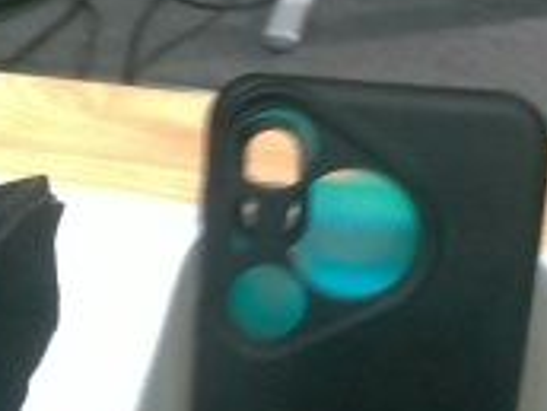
| the spot at pixel x=539, y=36 z distance from camera | 56.4 inches |
| the spot at pixel x=77, y=403 z distance from camera | 9.8 inches |
| the spot at pixel x=103, y=342 z distance from camera | 10.5 inches |
